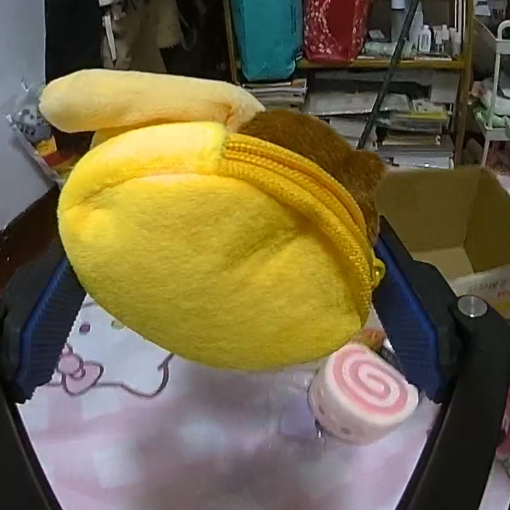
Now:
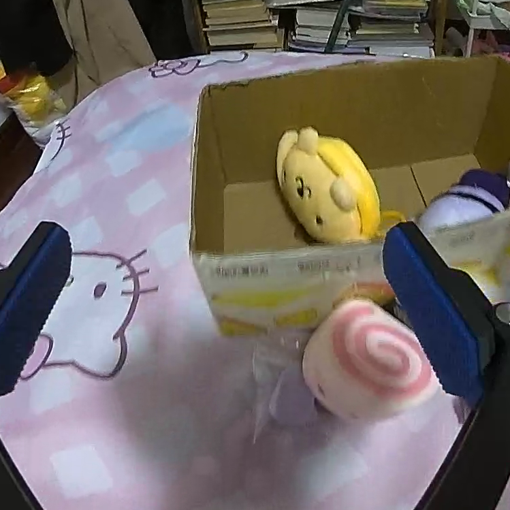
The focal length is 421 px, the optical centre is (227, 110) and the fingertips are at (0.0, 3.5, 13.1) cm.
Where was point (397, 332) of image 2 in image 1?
[383, 369]
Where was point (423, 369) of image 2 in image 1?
[401, 393]
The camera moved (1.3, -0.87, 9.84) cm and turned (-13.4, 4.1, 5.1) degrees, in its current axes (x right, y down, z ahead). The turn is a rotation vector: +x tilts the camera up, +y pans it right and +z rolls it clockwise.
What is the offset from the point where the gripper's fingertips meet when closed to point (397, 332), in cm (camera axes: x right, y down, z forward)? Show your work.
In image 1: (383, 369)
Lens distortion: too large to triangulate
Estimated depth ≈ 19.9 cm
Right of the camera ≈ 9.6 cm
Down from the camera ≈ 12.5 cm
Offset = (right, down, depth) - fingertips = (9.6, 12.5, 19.9) - (0.0, 3.5, 13.1) = (9.6, 9.0, 6.8) cm
Between the fingers? no
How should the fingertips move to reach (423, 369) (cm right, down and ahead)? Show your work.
In image 1: (401, 393)
Lens distortion: too large to triangulate
Estimated depth ≈ 18.1 cm
Right of the camera ≈ 10.8 cm
Down from the camera ≈ 14.3 cm
Offset = (right, down, depth) - fingertips = (10.8, 14.3, 18.1) - (0.0, 3.5, 13.1) = (10.8, 10.8, 5.0) cm
Between the fingers? no
